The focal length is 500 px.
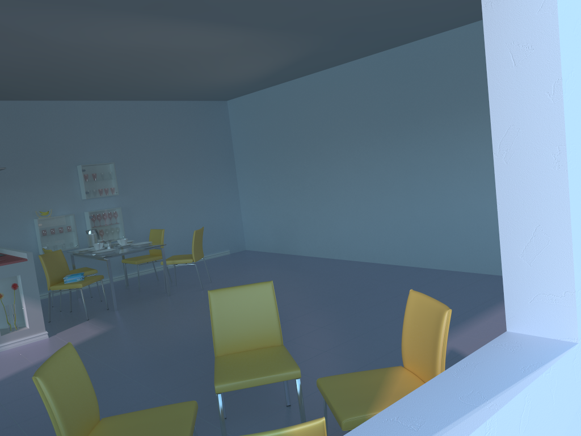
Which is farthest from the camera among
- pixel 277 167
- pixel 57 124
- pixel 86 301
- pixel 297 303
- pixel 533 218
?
pixel 277 167

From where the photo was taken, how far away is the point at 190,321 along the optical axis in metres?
4.62

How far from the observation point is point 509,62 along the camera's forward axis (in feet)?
4.59

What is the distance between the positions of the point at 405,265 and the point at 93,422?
4.44 m

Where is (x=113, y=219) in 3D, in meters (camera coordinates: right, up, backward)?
(-2.41, -0.02, -6.87)

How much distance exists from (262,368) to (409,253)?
3780mm

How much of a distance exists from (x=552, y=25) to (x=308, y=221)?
5860mm

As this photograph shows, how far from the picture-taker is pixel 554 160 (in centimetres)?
135

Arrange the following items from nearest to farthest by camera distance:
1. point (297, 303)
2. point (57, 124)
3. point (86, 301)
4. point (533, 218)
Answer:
point (533, 218), point (297, 303), point (86, 301), point (57, 124)

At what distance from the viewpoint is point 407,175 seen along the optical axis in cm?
563

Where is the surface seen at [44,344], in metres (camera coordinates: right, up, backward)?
(-2.16, -1.11, -4.42)

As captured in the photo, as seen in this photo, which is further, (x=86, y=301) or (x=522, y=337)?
(x=86, y=301)

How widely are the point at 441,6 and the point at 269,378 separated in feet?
11.7

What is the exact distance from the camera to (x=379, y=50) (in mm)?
5771

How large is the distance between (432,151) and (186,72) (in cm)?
290

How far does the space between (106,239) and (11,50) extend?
3.14 metres

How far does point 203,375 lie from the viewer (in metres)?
3.30

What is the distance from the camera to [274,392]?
9.59ft

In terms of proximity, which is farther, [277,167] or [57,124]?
[277,167]

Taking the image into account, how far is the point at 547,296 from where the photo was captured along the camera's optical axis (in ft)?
4.64

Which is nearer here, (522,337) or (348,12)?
(522,337)

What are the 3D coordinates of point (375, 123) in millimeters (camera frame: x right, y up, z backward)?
(1006, 1120, -5965)

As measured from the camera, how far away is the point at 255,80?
22.3 ft
